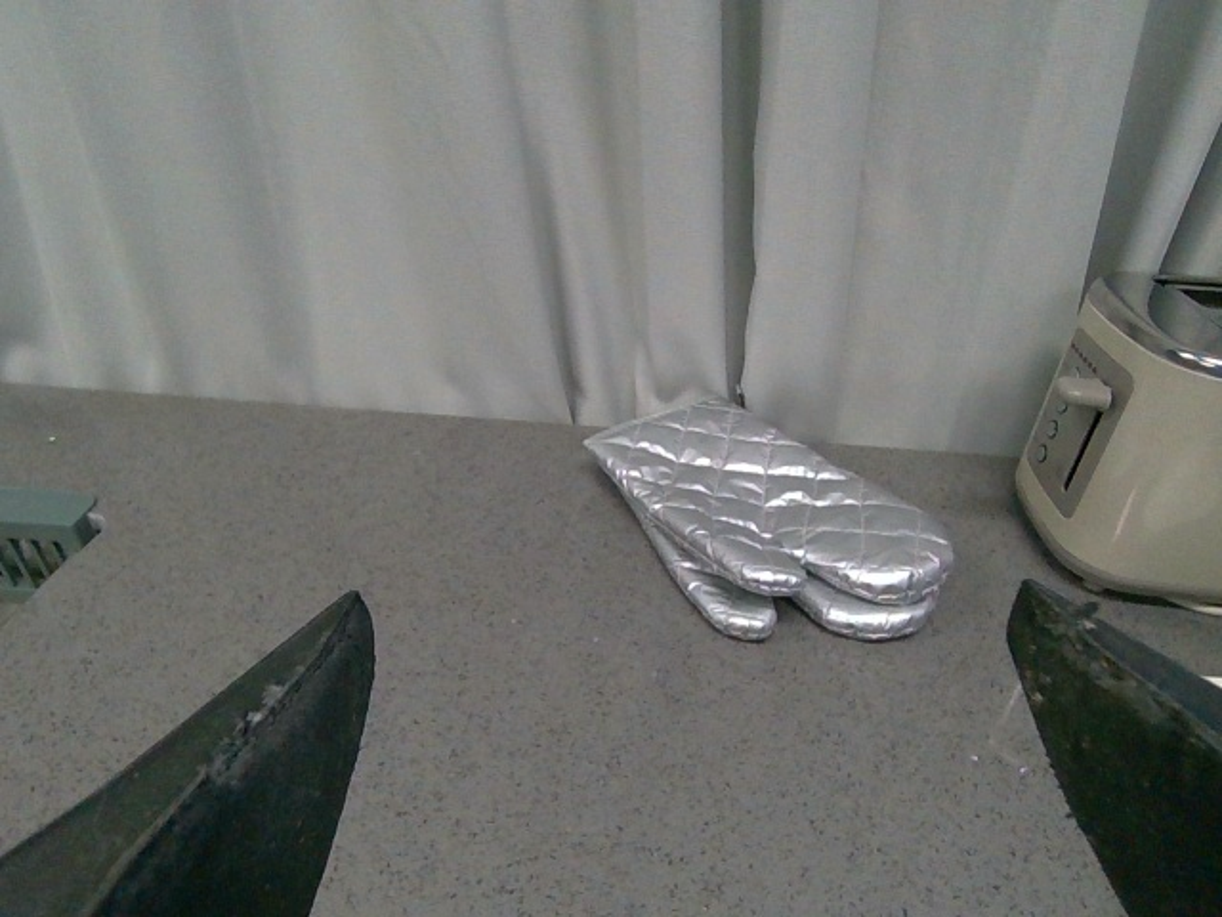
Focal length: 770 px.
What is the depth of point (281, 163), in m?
0.60
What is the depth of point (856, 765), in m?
0.41
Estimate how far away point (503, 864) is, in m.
0.36
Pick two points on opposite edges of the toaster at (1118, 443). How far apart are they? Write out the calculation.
Actual size ≈ 22.1 cm
Edges: (1118, 274), (1118, 589)
Size in pixels = 589 - 274 = 315 px
